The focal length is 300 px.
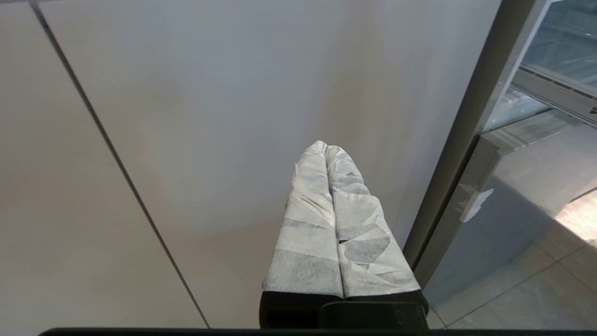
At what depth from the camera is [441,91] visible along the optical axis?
0.485m

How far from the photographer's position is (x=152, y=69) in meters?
0.292

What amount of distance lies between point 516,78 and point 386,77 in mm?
286

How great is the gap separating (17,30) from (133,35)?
0.081m

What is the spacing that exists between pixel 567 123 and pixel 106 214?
0.812 metres

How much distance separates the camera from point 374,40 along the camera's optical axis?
36.8 centimetres

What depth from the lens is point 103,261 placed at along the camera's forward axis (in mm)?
428

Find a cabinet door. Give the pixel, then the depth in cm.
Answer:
(195, 117), 34.1 cm

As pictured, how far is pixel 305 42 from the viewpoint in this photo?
0.335 metres

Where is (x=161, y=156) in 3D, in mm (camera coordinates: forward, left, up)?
(357, 161, 18)

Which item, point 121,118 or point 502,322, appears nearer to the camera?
point 121,118

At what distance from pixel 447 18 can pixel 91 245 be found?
553mm

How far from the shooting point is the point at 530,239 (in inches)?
41.17

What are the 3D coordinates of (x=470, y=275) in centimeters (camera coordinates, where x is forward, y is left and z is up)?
(101.1, -57.7, -34.9)

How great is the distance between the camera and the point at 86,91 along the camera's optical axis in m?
0.282

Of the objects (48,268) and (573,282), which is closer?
(48,268)

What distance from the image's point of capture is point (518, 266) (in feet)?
3.916

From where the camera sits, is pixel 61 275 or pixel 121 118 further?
pixel 61 275
